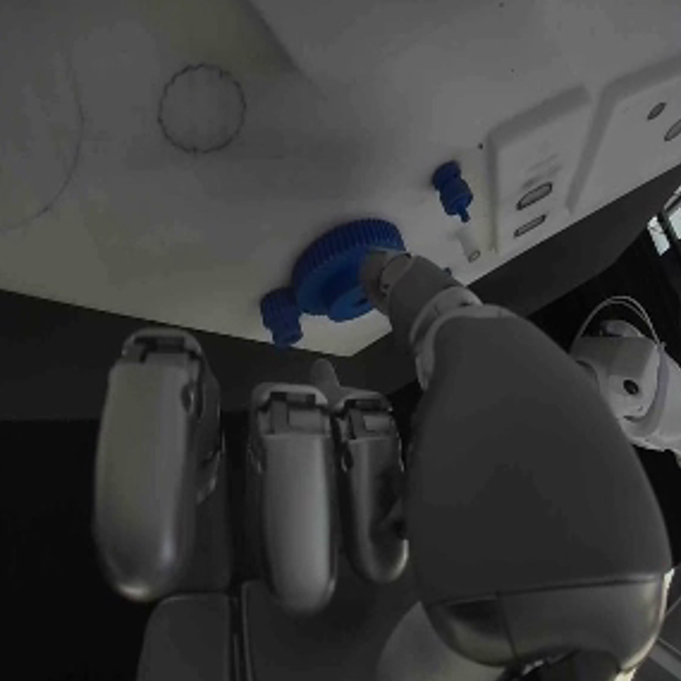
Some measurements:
- What is the true 3D distance from the blue disc at (338, 268) to pixel (679, 328) in millimetres? Reply in plain English.
- The real-world distance between the blue disc at (338, 268) and pixel (679, 328) is approximately 1600 mm.
- Report the point-to-point distance between pixel (342, 237) and pixel (612, 130). Use millimetres. Reply in plain English.
- The distance from pixel (342, 237) to pixel (612, 130) is 150 mm.
- Need depth of the blue disc at (338, 268) from the camera. Use millimetres. Reply in plain English.
- The picture puts the blue disc at (338, 268) at a depth of 149 mm.
- Which is closer to the camera if you compare pixel (407, 178) and pixel (627, 166)? Reply in plain English.
- Of pixel (407, 178) and pixel (627, 166), the camera is closer to pixel (407, 178).
